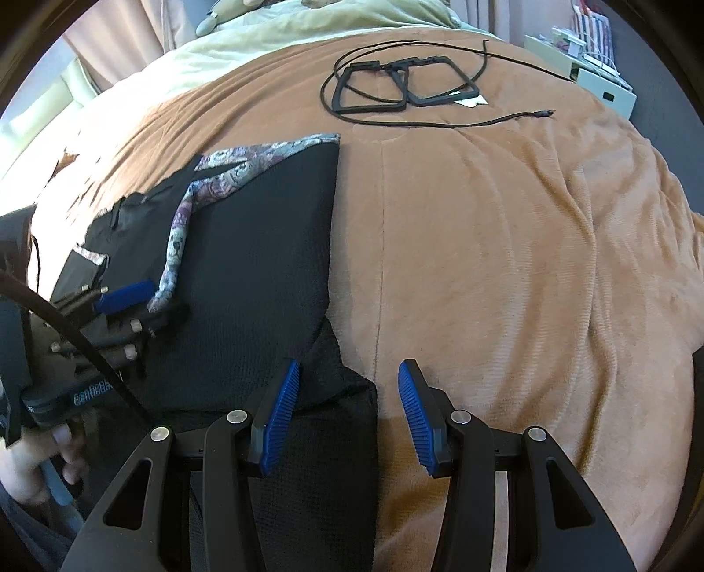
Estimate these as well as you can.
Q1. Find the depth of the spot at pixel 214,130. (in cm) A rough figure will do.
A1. 26 cm.

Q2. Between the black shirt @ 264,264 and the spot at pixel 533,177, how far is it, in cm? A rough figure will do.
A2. 18 cm.

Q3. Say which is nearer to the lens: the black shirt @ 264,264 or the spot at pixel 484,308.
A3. The spot at pixel 484,308.

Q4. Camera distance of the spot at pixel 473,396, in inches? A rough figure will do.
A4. 4 in.

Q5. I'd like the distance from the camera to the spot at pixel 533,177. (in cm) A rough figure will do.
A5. 14 cm.

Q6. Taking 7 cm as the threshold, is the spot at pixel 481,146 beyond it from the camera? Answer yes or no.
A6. Yes.

